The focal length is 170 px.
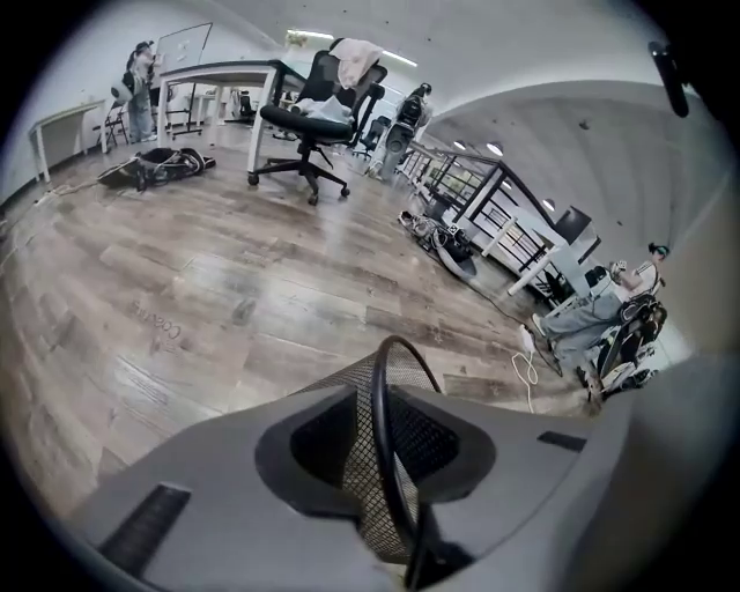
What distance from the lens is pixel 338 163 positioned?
2.16 m

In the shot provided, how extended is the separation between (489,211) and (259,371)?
2663 mm

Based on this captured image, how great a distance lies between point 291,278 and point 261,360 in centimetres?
28.2

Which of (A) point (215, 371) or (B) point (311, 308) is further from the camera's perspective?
(B) point (311, 308)

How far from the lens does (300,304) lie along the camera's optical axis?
1.616 ft

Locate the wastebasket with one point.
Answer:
(365,433)

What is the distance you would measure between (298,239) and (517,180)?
2435 mm

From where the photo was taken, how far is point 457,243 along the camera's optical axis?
118.6 centimetres

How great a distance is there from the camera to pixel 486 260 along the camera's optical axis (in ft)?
6.39

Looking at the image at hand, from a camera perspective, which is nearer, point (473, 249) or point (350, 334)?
point (350, 334)

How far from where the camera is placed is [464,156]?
2101 millimetres

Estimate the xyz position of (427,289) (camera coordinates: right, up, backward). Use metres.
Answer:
(0.278, 0.035, -0.841)

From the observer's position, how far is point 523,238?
2.04 metres

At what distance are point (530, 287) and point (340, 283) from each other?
3440 millimetres

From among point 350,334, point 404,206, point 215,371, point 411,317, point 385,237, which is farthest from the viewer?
point 404,206

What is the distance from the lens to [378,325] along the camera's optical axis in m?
0.57

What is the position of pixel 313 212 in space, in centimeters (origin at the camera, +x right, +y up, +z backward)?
(-31.7, 47.1, -88.9)

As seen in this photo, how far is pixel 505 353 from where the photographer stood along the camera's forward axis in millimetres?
808
